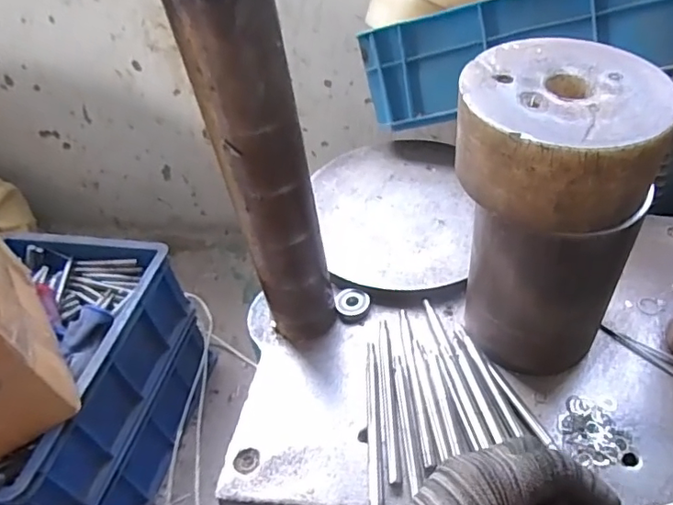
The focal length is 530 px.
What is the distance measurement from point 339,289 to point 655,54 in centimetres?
43.8

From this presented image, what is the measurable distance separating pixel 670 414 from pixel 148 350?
72.8cm

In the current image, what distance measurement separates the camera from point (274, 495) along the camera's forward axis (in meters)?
0.435

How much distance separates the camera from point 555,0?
57.0cm

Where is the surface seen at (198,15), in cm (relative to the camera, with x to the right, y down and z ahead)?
(-7.5, -13.4, 32.5)

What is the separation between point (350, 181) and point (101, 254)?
1.611ft

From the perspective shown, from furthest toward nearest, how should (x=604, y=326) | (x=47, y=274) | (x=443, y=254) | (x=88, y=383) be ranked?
1. (x=47, y=274)
2. (x=88, y=383)
3. (x=443, y=254)
4. (x=604, y=326)

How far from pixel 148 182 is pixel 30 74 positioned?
277 millimetres

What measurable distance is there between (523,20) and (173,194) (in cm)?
89.2

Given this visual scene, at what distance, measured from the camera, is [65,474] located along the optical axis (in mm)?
718

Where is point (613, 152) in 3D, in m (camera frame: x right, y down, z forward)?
(0.167, -0.060, 0.298)

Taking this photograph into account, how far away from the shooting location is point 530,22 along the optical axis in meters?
0.588

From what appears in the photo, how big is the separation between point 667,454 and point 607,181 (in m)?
0.257

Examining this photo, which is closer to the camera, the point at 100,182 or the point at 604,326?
the point at 604,326

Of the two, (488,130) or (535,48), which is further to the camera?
(535,48)

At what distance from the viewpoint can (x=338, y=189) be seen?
665 mm

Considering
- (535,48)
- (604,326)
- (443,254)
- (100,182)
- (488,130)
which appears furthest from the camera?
(100,182)

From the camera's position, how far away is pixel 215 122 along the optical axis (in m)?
0.378

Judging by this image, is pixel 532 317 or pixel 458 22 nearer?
pixel 532 317

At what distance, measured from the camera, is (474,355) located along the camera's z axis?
0.477 metres

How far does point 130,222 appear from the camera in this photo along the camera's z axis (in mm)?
1373

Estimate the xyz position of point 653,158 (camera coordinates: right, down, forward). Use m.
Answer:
(0.204, -0.061, 0.316)

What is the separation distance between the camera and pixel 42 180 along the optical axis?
4.310 ft
